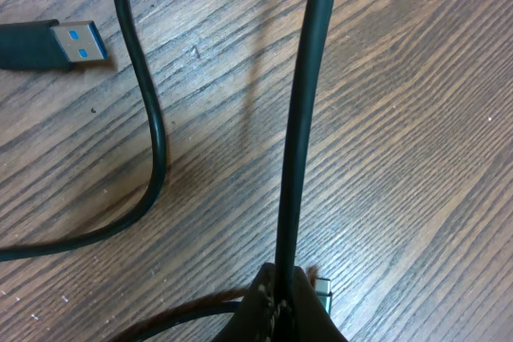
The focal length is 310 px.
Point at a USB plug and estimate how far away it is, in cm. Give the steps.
Location: (37, 46)
Edge pixels: (43, 21), (45, 69)
Size in pixels = sqrt((45 - 43)^2 + (69 - 21)^2) = 48 px
Physical size ≈ 1.6 cm
Depth = focal length * physical size / size in pixels = 310 * 1.6 / 48 = 10.3 cm
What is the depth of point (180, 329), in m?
0.144
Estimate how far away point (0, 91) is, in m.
0.114
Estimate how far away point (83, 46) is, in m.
0.106
